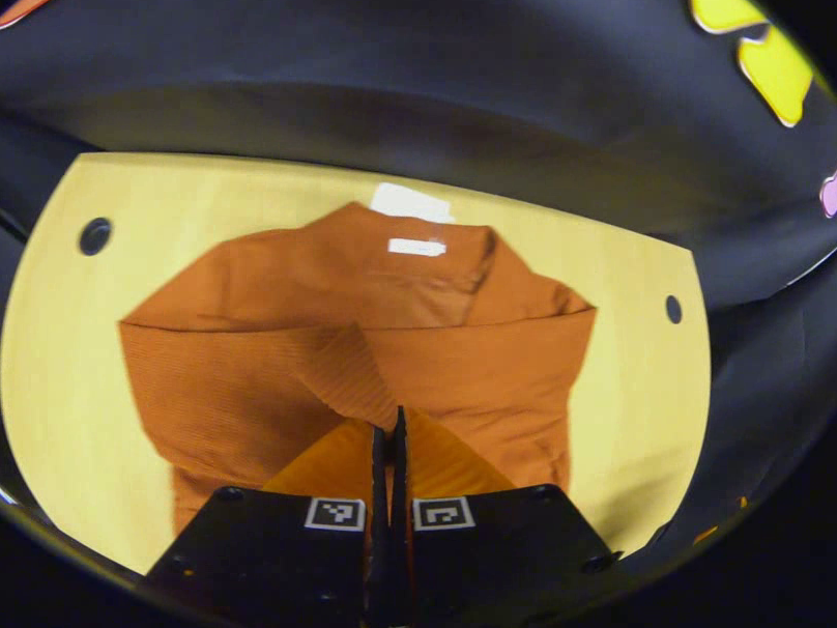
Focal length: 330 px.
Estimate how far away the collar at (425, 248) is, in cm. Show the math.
Actual span ≈ 20.7 cm
Edge pixels: (304, 225), (492, 261)
Apparent span = √((492 - 304)² + (261 - 225)²) = 191 px
Depth = focal length · actual span / apparent span = 330 · 20.7 / 191 = 35.8 cm
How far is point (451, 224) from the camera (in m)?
0.37
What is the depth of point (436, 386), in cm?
29.6
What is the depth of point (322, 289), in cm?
30.9
